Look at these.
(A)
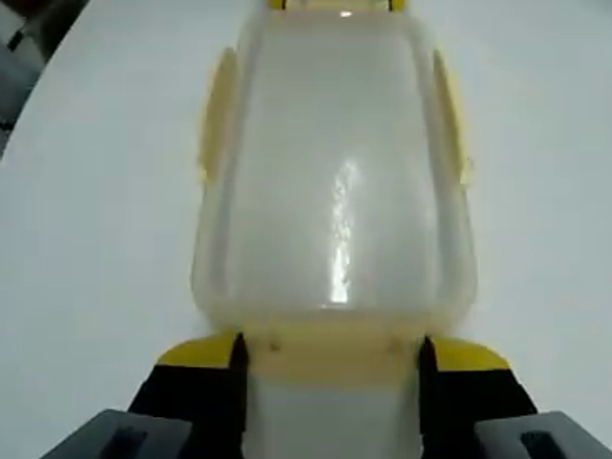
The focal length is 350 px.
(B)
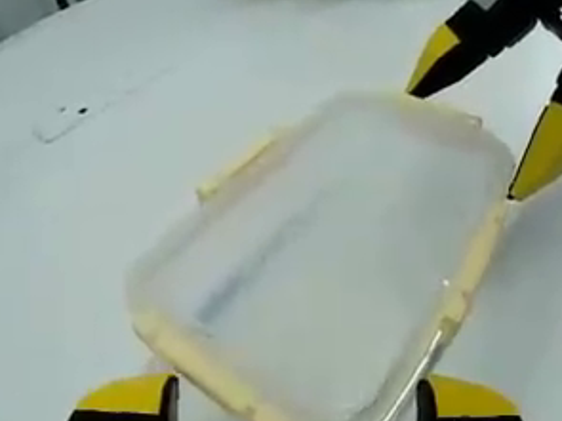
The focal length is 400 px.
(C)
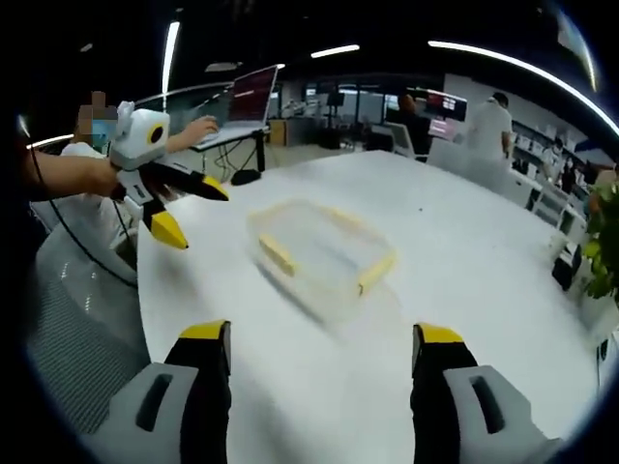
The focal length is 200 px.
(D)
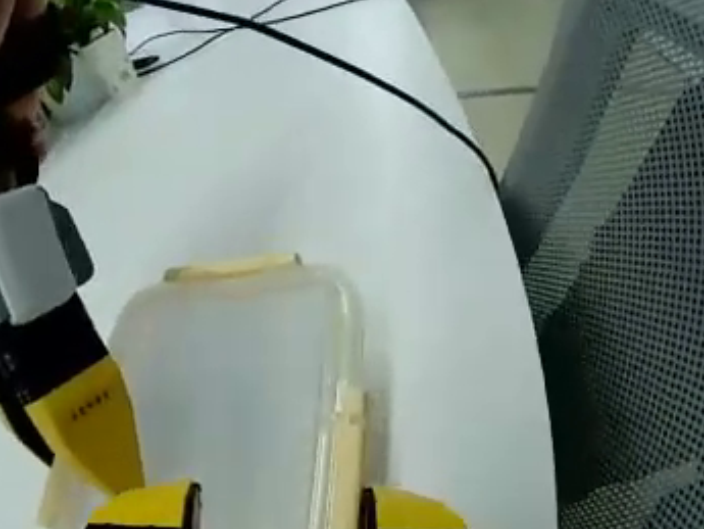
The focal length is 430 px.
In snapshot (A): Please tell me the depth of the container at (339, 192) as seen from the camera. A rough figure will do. Roughly 144 millimeters
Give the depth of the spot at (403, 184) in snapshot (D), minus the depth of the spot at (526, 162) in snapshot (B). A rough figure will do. 154 millimeters
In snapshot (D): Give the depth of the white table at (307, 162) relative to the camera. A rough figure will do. Roughly 342 millimeters
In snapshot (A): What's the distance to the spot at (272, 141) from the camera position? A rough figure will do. Roughly 156 millimeters
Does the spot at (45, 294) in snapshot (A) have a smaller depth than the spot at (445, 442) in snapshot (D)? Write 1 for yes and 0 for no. 1
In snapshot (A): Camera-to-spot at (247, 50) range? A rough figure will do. Roughly 178 millimeters
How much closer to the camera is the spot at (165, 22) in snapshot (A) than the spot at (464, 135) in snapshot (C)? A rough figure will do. 2060 millimeters
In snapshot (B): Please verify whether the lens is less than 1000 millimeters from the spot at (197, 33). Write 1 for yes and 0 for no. 1
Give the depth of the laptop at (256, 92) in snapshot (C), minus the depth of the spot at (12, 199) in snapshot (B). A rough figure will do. 314 millimeters
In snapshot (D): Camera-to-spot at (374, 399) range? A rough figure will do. Roughly 202 millimeters
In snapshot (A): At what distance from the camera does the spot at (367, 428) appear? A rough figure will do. Roughly 117 millimeters
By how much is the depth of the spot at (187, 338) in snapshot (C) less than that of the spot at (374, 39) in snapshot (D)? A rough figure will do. 426 millimeters
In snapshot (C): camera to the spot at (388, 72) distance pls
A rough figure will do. Roughly 3028 millimeters
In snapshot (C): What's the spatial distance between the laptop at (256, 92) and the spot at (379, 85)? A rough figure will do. Roughly 3978 millimeters
